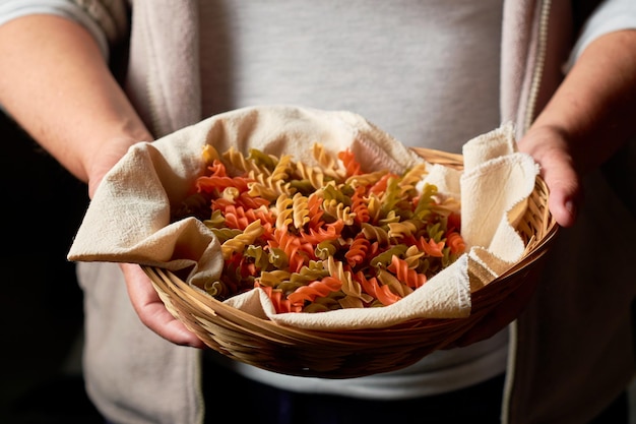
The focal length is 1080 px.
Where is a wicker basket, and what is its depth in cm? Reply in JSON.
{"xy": [372, 341], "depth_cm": 64.4}
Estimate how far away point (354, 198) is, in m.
0.76
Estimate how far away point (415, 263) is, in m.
0.72
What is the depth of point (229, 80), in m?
0.86
